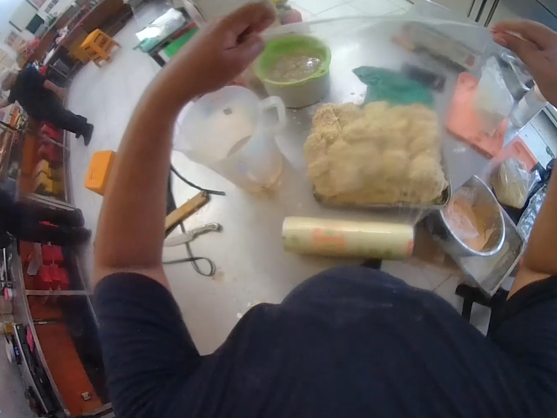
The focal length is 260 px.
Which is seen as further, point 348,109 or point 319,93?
point 319,93

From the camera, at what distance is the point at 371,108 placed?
0.606 metres

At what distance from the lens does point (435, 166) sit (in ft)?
1.708

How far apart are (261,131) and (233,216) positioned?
30.0 cm

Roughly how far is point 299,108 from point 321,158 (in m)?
0.273

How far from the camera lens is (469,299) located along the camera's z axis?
1018mm

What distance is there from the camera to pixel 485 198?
768 millimetres

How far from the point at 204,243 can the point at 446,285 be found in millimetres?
1258

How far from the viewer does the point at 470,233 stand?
0.782m

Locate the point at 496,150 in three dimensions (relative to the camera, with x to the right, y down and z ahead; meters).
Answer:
(0.709, -0.211, 0.606)

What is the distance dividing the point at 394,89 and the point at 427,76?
159 millimetres

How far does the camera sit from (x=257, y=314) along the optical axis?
312mm

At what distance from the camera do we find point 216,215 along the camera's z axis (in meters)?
0.769

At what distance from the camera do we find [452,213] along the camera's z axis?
33.52 inches

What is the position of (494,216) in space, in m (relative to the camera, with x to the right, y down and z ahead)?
(0.825, 0.016, 0.731)

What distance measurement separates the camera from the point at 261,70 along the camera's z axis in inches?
26.18

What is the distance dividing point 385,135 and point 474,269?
2.433ft

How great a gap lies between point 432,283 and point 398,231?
0.965m

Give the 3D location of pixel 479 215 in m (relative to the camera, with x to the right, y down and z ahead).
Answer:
(0.774, 0.013, 0.772)
